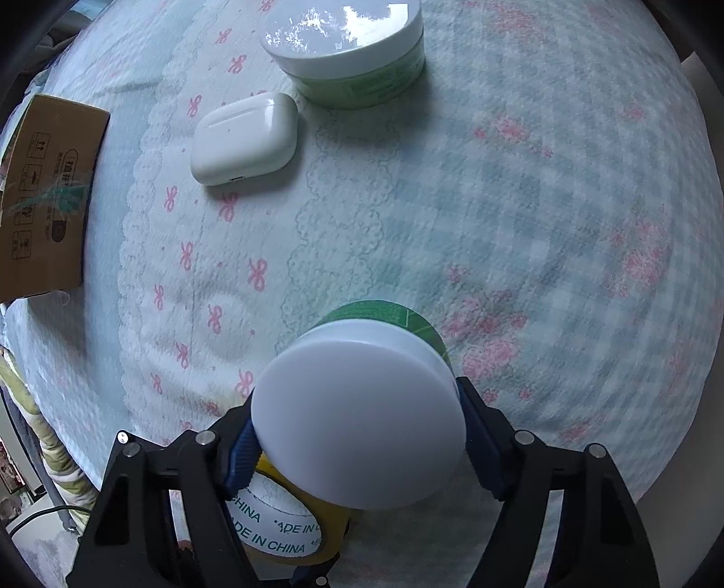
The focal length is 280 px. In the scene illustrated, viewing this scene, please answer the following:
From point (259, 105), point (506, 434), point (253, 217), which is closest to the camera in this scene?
point (506, 434)

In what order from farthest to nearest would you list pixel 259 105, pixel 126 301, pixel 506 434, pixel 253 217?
pixel 126 301
pixel 253 217
pixel 259 105
pixel 506 434

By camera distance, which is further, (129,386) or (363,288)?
(129,386)

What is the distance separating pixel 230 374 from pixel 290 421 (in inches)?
3.25

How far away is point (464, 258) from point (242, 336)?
112 mm

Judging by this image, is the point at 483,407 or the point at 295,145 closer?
the point at 483,407

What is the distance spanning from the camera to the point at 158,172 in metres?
0.123

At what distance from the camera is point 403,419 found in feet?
0.216

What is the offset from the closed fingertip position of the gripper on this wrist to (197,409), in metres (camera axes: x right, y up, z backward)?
(-0.106, -0.027, -0.018)

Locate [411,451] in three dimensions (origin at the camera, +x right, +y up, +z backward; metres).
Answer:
(0.013, -0.039, -0.068)

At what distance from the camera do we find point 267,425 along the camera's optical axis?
0.077m

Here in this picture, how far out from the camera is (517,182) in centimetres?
9.7

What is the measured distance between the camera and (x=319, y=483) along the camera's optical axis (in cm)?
7.7

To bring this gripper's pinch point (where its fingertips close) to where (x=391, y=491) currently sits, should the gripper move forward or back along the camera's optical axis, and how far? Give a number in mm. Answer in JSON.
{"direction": "back", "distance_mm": 57}

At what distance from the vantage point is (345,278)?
119 mm

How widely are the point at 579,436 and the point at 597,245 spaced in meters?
0.105

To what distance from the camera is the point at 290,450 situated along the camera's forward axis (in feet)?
0.252

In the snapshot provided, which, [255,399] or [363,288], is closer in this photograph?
[255,399]

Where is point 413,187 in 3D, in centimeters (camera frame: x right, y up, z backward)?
(2.1, 5.1, -10.6)

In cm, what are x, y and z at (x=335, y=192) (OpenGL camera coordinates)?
(-1.2, 5.0, -11.2)

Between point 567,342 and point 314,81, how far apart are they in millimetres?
160

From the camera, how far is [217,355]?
137 mm

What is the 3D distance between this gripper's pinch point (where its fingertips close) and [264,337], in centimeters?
5.5

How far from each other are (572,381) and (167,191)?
247 mm

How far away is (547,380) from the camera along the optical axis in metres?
0.109

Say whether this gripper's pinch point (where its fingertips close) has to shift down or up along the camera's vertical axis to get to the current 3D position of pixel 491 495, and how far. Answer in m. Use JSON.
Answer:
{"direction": "down", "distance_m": 0.073}

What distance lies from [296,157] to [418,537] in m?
0.233
